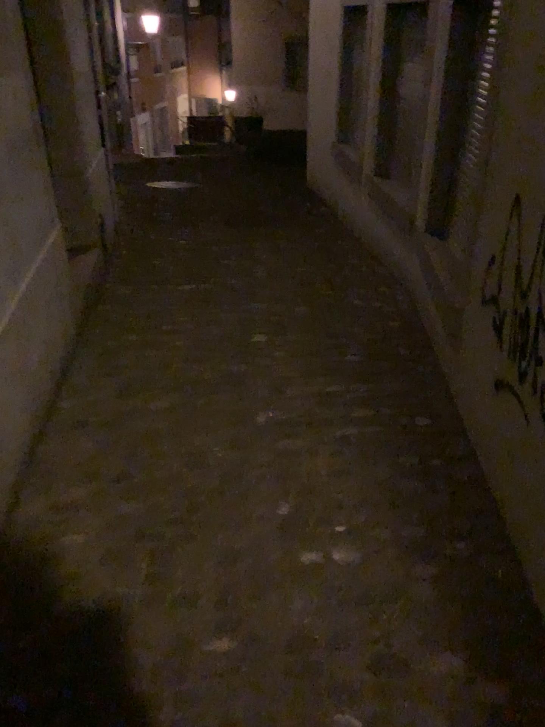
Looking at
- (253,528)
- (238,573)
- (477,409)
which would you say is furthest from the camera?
(477,409)

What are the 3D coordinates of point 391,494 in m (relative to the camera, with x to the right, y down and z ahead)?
(0.41, 0.47, 2.06)

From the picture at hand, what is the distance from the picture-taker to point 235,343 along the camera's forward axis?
10.7 feet

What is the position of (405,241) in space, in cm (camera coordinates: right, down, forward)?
(89, -75, 398)

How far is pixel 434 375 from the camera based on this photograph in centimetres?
284

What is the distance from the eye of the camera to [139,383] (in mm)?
2838

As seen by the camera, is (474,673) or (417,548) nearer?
(474,673)

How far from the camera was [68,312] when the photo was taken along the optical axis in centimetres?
309

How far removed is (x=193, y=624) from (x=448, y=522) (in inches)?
33.5

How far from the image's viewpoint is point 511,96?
198 centimetres

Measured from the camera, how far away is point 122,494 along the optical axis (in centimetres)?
209

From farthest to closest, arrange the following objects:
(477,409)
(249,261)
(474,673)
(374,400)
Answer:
(249,261), (374,400), (477,409), (474,673)

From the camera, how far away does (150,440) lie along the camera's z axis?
2.39 m

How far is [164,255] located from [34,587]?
3.48 meters

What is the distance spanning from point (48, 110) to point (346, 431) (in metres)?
2.70

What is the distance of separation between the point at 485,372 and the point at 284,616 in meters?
1.09

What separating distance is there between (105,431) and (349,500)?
1.04 meters

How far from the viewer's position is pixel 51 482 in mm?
2137

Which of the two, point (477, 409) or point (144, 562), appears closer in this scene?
point (144, 562)

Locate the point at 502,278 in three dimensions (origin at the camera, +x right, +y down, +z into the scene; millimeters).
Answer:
(811, -271, 2119)

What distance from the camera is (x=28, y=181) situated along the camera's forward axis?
249 centimetres

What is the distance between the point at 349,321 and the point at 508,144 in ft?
5.32

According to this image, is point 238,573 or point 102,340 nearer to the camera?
point 238,573
